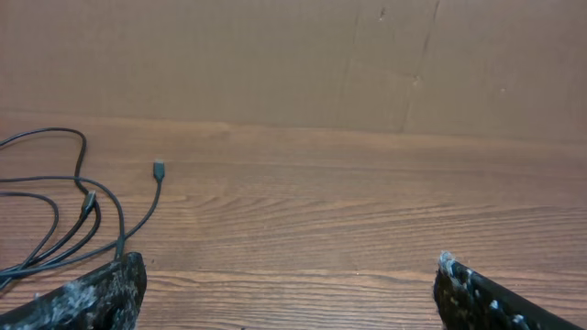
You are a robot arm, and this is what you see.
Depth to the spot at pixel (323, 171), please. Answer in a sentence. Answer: Measured from the camera, the spot at pixel (323, 171) is 47 centimeters away.
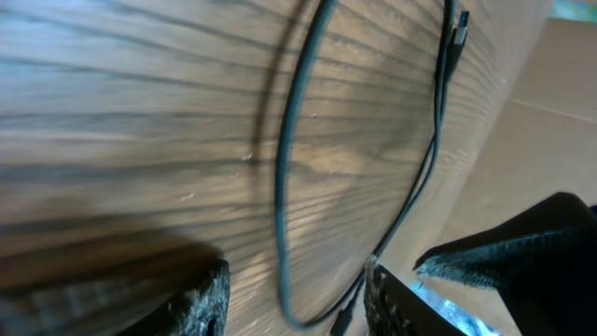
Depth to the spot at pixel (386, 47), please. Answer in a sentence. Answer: Measured from the camera, the spot at pixel (386, 47) is 12 centimeters away.
